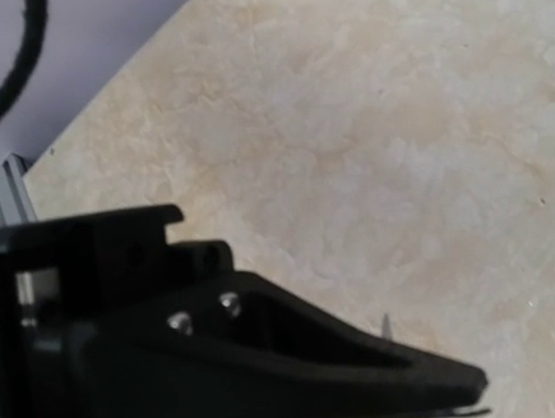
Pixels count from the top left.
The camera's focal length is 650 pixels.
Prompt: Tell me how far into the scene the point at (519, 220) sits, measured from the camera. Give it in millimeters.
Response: 399

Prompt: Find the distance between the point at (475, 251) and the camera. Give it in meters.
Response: 0.408

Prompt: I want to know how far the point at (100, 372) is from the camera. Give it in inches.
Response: 4.9

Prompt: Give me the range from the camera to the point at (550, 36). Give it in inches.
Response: 17.2

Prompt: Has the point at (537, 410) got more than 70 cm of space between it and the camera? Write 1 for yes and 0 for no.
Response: 0

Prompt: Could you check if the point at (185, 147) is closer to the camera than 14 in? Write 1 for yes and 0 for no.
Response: 0

